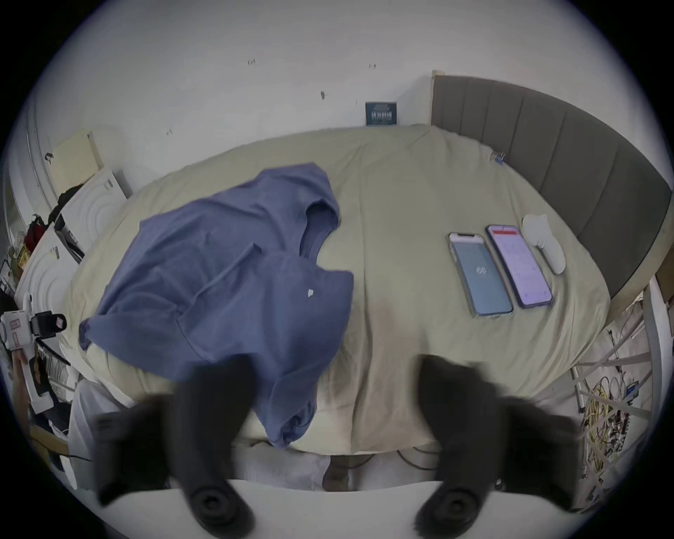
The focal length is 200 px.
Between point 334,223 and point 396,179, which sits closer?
point 334,223

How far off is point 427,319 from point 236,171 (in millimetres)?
672

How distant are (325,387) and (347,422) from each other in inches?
1.68

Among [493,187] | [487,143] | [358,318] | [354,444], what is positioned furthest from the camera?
[487,143]

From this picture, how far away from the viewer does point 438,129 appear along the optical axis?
2.173ft

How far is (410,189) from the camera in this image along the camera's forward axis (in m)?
0.365

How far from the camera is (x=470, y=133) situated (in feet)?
1.733

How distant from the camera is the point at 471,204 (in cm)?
32.6

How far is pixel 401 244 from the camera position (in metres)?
0.281

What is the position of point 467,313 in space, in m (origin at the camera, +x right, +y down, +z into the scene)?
(0.158, 0.053, 0.205)

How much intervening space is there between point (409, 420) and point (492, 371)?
0.109m

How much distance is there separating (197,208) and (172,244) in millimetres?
106

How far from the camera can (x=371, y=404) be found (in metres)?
0.162

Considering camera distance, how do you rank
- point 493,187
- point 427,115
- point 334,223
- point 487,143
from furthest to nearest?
point 427,115
point 487,143
point 493,187
point 334,223

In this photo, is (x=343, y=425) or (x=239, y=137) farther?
(x=239, y=137)

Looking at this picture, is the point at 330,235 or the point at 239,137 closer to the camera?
the point at 330,235

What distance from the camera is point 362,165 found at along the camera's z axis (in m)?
0.447

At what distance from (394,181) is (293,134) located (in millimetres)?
758

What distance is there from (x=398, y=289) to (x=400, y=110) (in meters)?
1.128

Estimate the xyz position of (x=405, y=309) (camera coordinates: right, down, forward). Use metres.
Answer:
(0.079, 0.046, 0.219)

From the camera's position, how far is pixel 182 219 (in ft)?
1.147

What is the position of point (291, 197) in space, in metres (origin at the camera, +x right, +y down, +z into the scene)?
(-0.083, -0.132, 0.343)

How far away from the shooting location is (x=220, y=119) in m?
0.786
